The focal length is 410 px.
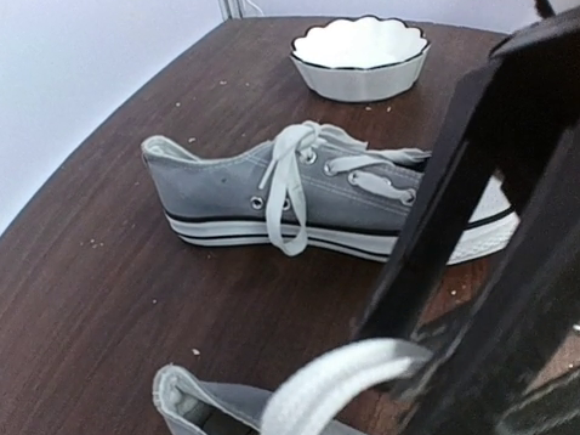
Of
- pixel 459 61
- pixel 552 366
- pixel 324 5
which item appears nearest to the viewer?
pixel 552 366

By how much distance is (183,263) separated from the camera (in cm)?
28.5

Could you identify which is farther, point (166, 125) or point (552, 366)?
point (166, 125)

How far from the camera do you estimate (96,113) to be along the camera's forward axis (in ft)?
1.54

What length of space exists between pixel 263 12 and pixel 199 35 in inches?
5.52

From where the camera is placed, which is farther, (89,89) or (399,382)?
(89,89)

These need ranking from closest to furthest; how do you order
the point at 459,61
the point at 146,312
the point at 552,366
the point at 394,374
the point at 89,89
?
the point at 394,374, the point at 552,366, the point at 146,312, the point at 459,61, the point at 89,89

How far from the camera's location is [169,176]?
26.1 centimetres

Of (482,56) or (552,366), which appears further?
(482,56)

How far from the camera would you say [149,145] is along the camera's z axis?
0.26 meters

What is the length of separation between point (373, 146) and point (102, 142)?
0.30m

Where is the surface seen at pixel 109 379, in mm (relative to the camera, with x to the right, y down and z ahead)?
(-118, 100, 230)

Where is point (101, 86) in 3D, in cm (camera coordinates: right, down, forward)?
(-24.3, -17.0, 47.3)

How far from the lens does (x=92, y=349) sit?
0.814 ft

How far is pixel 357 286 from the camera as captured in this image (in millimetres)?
245

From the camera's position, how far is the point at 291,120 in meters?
0.38

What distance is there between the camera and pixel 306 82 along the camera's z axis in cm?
43.1

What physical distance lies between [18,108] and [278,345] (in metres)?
0.40

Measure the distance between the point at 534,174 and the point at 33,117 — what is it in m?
0.49

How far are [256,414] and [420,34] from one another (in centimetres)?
39.0

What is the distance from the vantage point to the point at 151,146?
0.26 metres

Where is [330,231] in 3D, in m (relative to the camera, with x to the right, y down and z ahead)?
(0.025, 0.009, 0.248)

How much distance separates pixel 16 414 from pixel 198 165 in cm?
21.7
